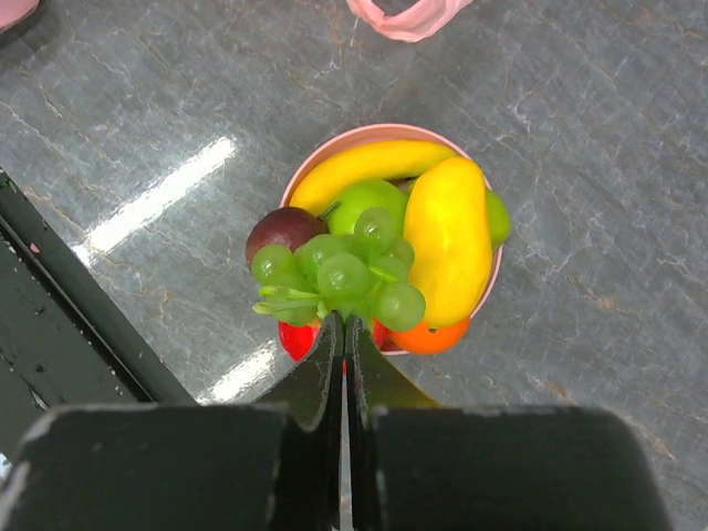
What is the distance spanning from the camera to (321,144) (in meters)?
0.390

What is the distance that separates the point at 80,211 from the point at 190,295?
0.386 ft

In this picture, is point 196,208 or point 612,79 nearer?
point 196,208

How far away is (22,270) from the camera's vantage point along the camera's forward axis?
1.199 ft

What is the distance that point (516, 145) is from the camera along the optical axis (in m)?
0.411

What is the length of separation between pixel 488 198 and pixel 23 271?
1.285 ft

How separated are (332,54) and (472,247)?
0.228 m

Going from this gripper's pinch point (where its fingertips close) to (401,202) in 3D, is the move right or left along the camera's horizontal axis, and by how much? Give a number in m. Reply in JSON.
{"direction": "right", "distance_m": 0.039}

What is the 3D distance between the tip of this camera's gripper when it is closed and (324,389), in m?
0.065

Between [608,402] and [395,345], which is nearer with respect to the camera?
[395,345]

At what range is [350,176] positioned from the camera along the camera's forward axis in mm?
350

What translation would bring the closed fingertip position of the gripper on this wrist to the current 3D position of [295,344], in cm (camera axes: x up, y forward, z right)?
(-3.7, 16.9, -3.9)

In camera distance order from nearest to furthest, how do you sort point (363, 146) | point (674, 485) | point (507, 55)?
1. point (363, 146)
2. point (507, 55)
3. point (674, 485)

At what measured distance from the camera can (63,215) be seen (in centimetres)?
36.7

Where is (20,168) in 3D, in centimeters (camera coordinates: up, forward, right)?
(8.3, 36.2, -28.0)

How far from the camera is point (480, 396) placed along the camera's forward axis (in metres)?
0.419

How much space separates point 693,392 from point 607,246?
18.3cm

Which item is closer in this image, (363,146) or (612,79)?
(363,146)

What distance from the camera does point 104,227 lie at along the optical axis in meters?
0.372

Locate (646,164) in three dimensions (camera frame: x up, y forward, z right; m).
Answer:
(0.102, 0.428, 0.294)

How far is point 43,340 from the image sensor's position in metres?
0.369

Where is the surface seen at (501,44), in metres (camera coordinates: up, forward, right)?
(0.209, 0.405, 0.141)

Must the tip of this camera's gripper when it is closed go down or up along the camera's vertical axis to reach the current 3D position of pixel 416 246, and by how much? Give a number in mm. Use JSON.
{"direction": "up", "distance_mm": 34}

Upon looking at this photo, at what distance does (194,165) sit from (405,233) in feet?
0.665

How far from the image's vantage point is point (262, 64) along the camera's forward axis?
38.1 centimetres

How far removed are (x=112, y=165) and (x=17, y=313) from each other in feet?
0.492

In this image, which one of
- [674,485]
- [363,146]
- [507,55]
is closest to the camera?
[363,146]
